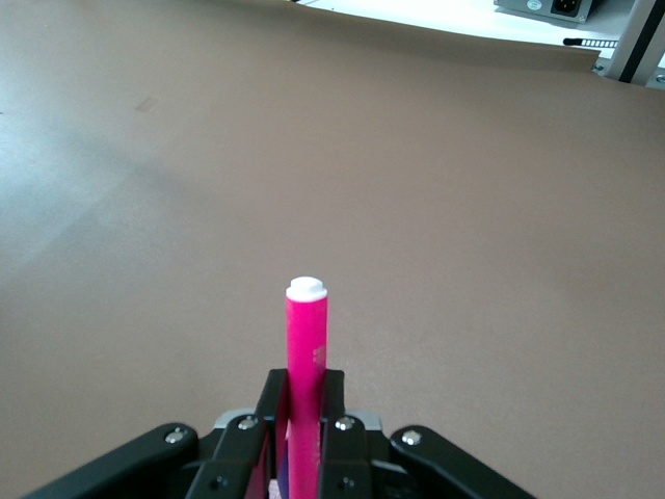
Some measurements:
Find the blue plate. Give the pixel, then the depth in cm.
This photo doesn't show any blue plate.
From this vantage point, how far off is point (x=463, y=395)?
Maybe 27 cm.
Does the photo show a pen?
yes
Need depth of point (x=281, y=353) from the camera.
Maybe 31 cm.
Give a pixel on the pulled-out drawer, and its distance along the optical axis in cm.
I don't see any pulled-out drawer in this image.
